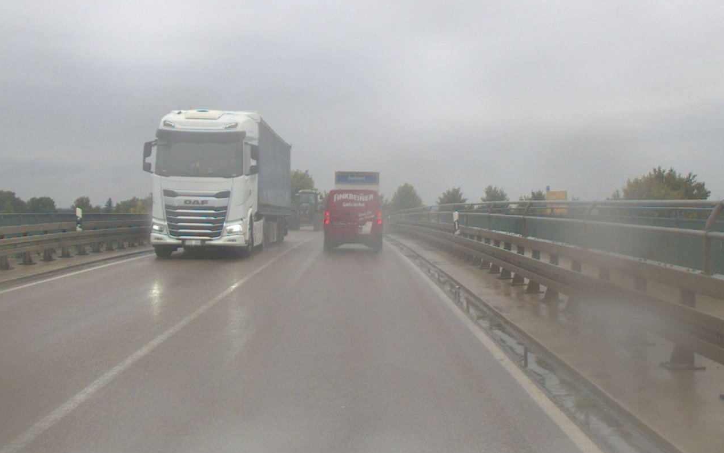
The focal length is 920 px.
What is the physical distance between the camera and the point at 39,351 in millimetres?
9001

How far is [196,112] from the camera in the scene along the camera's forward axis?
83.2ft

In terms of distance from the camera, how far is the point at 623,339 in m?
9.30

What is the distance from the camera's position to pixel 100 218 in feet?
95.2

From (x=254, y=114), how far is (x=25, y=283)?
37.6ft

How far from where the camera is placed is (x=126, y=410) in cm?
665

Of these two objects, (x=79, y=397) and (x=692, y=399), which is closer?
(x=692, y=399)

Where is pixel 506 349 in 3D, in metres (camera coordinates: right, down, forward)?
(1.46, 1.19, 9.31)

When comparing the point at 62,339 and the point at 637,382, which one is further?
the point at 62,339

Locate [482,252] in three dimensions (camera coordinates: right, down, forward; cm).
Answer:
(246, 51, 1885)

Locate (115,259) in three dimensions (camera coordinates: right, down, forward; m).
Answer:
(-6.12, 0.78, 23.14)

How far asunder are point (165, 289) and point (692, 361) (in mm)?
9444

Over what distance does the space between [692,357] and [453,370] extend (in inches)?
81.1

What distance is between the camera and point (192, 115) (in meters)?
25.3

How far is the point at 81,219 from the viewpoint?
23.2 m

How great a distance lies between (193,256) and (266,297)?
1116 cm

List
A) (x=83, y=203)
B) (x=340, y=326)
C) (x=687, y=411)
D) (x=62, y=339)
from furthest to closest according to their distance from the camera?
(x=83, y=203), (x=340, y=326), (x=62, y=339), (x=687, y=411)

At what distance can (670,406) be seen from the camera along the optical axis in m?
6.40

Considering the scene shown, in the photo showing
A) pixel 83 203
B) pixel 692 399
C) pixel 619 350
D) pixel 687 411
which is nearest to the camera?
pixel 687 411

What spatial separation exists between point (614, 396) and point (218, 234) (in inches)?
731

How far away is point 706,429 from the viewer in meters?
5.80

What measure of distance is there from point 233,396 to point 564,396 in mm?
2546

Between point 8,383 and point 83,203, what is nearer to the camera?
point 8,383
